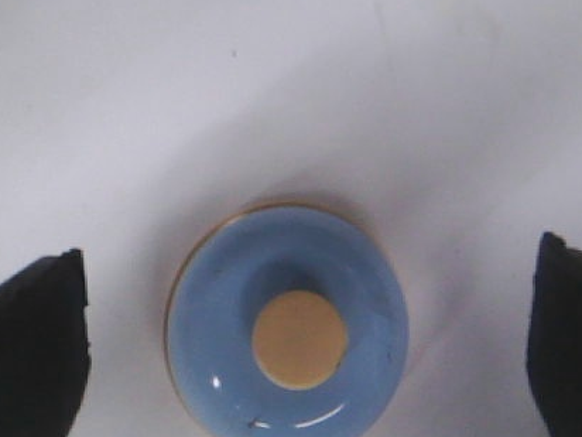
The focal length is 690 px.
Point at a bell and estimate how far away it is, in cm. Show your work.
Location: (288, 345)
Opposite edges: (165, 332), (407, 332)
Apparent span = 407 - 165 = 242 px
Physical span ≈ 5.7 cm
Distance from the camera = focal length × physical span / apparent span = 690 × 5.7 / 242 = 16.3 cm
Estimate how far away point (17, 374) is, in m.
0.087
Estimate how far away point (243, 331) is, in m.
0.156
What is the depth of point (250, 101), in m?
0.198
